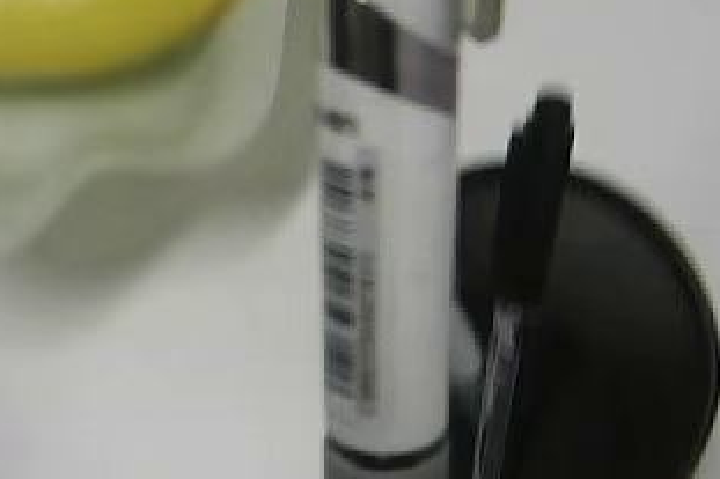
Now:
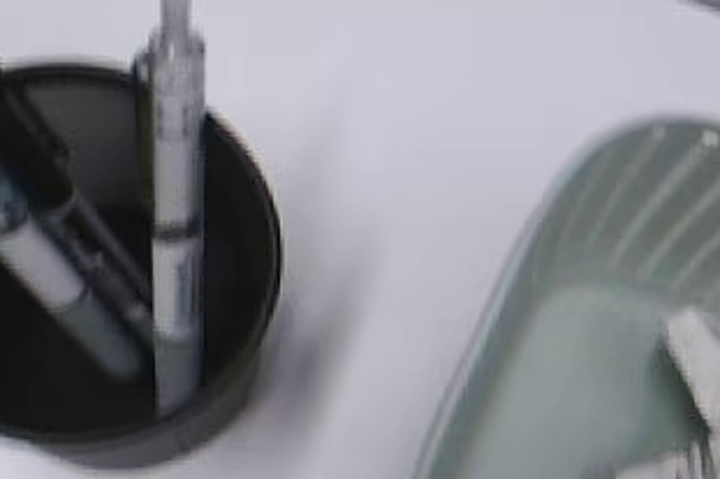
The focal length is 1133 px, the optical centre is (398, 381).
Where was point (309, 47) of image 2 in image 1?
[715, 185]
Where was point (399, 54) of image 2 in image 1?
out of view
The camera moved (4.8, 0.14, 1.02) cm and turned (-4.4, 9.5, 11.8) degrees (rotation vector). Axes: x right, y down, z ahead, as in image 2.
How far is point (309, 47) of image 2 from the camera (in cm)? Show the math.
Same point in image 1: (715, 185)
Lens distortion: small
With the camera's turn undone = (715, 185) rotated by (4.4, -9.5, -11.8) degrees = (470, 60)
Disparity in x = 470 − 309 = 161 px
Pixels from centre = 470 − 398 = 72 px
Depth = (focal length × move right − pixels from centre × move ahead) ÷ disparity = (1133 × 4.8 − 72 × 1.02) ÷ 161 = (5438.4 − 73.44) ÷ 161 = 5364.96 ÷ 161 = 33.3 cm
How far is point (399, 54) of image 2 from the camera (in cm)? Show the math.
Same point in image 1: out of view, so can't triangulate
Depth by eye ≈ 34.2 cm
